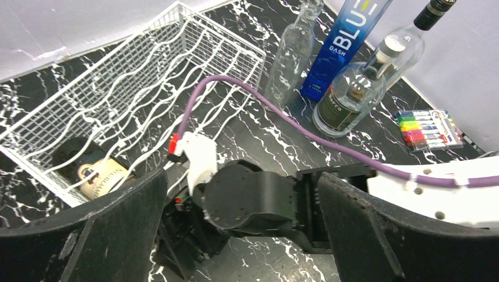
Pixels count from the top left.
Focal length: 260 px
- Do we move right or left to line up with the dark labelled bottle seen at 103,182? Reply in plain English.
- Aligning the TCP with the dark labelled bottle seen at 103,182 requires a shift to the left.
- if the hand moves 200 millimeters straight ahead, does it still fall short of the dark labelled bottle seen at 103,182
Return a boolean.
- false
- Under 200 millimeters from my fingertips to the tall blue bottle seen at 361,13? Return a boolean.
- false
